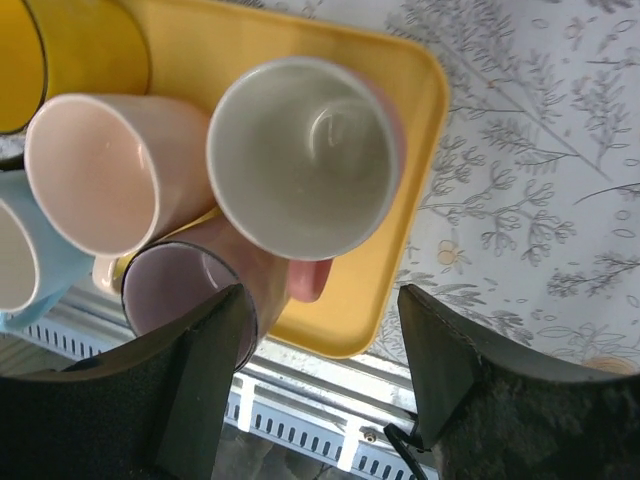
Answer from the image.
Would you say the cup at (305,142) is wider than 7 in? No
